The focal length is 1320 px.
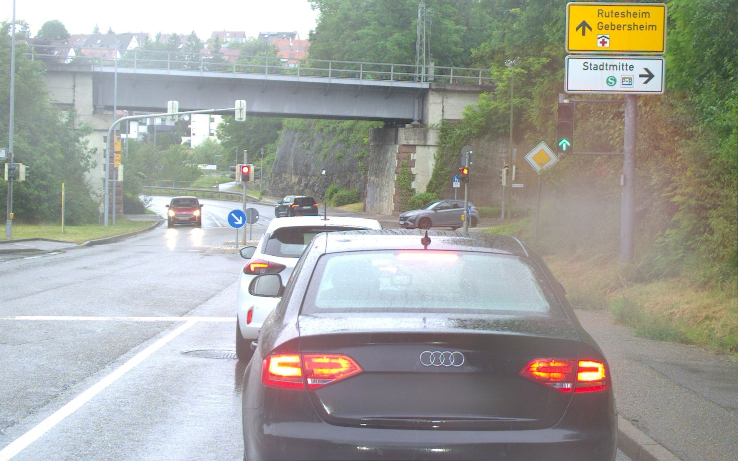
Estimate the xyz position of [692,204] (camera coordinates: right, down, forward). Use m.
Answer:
(5.09, -0.34, 20.57)

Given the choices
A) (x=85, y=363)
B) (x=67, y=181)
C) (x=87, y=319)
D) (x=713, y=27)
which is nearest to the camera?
(x=85, y=363)

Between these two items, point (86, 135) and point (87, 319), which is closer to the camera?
point (87, 319)

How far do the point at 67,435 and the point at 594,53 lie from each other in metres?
14.3

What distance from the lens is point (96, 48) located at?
7596cm

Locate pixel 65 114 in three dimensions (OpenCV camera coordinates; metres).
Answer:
(-15.50, -5.69, 67.80)

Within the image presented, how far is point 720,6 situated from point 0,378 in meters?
13.7

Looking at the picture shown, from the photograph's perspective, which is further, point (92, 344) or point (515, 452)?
point (92, 344)

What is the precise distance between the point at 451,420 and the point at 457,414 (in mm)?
36

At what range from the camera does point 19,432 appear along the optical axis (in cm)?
874

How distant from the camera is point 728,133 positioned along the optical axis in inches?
757

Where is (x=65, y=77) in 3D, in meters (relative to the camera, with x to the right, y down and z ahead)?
(-17.36, -8.50, 75.83)

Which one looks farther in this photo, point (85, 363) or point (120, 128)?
point (120, 128)

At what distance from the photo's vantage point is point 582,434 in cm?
559

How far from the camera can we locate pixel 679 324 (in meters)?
15.5

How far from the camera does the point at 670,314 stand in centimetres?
1577

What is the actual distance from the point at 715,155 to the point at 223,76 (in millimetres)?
60846

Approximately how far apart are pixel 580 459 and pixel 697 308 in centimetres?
1188

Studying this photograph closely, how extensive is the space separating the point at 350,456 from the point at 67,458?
3.10 metres

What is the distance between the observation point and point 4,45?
69.2 meters

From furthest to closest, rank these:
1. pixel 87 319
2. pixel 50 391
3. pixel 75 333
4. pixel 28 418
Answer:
pixel 87 319, pixel 75 333, pixel 50 391, pixel 28 418

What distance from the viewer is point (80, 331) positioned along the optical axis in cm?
1592

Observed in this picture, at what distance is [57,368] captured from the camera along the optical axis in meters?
12.4
